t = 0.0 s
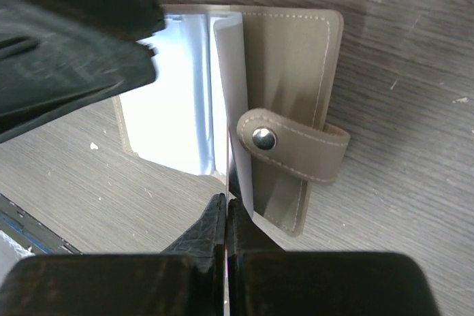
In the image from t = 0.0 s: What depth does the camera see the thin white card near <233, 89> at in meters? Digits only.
0.134

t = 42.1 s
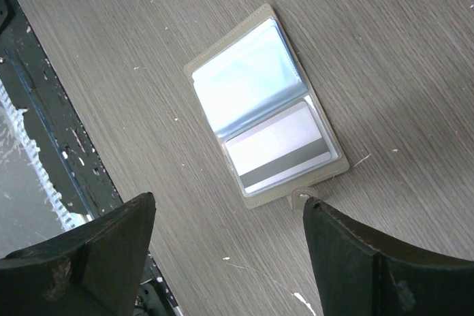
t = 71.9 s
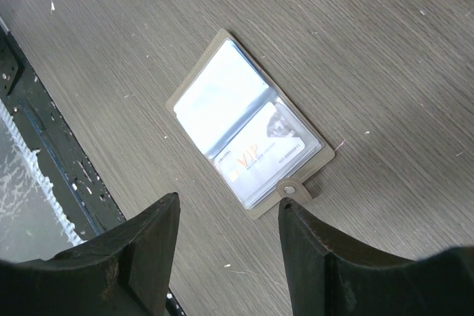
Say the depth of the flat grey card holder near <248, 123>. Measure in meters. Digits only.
0.275

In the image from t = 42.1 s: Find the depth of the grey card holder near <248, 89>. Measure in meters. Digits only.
0.264

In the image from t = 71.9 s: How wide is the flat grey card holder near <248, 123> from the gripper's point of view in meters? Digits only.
0.100

